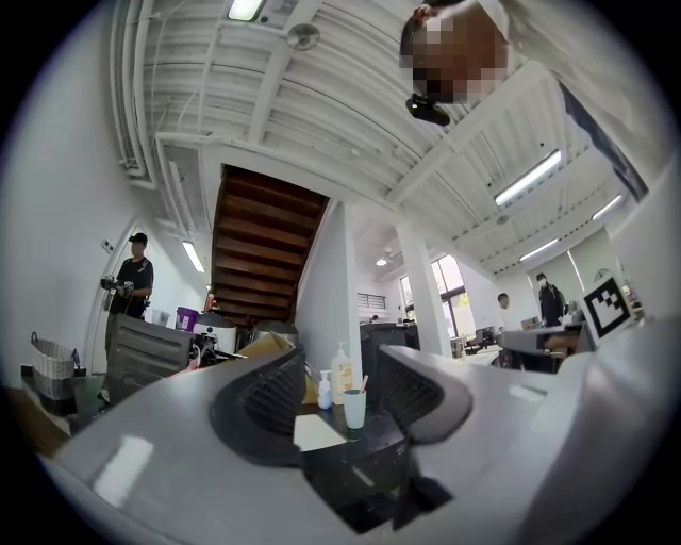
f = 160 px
What is the distance between the camera and the cup at (x=355, y=409) in m? Number only.
0.41
What is the distance between the camera and the spot at (x=260, y=204) in m? Number only.
1.65
What is the distance between the camera and the spot at (x=328, y=274) in m? Number only.
1.70
What is the distance between the camera and the spot at (x=281, y=160) in m? Number only.
1.22
